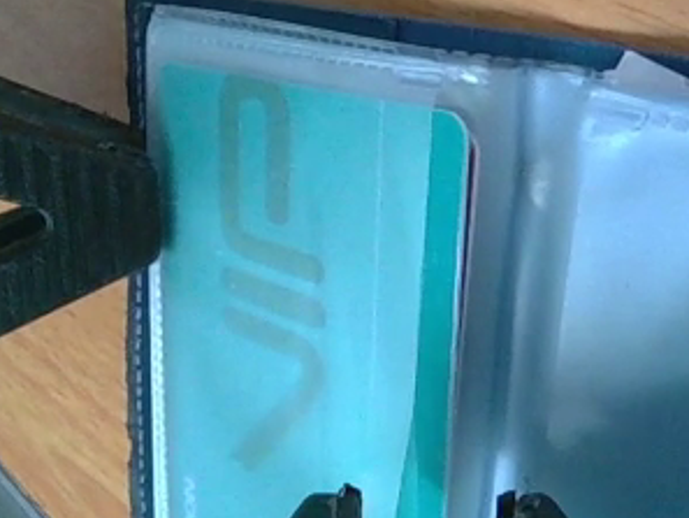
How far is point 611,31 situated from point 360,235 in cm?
3.6

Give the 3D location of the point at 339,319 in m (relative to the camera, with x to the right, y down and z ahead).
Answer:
(0.000, 0.007, 0.113)

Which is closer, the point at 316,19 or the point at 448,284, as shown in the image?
the point at 448,284

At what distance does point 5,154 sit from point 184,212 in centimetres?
2.5

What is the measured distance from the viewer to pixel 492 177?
94 mm

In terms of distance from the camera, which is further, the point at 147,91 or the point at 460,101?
the point at 147,91

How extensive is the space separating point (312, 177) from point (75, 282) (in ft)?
0.132

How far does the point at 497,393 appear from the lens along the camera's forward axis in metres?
0.101

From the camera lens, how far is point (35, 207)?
12.4 cm

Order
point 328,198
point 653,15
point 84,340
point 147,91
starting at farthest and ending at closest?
point 84,340
point 147,91
point 328,198
point 653,15

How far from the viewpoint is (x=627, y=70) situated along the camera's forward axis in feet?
0.293

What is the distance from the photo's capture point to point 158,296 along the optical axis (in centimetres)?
14.0

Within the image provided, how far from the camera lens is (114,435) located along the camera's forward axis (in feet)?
0.611

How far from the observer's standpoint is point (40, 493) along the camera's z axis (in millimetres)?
216

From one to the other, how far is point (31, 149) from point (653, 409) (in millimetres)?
83

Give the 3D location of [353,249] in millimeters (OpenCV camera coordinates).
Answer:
(1, -1, 109)

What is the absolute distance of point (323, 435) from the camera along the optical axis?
11.9 centimetres

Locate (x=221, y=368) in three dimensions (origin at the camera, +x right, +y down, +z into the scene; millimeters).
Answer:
(-17, 15, 133)

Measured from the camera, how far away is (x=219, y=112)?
12.1cm

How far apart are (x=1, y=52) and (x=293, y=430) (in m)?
0.105

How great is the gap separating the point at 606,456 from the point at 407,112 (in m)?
0.042

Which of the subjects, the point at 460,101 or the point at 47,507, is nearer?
the point at 460,101

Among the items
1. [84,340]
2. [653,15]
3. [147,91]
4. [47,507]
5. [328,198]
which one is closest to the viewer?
[653,15]
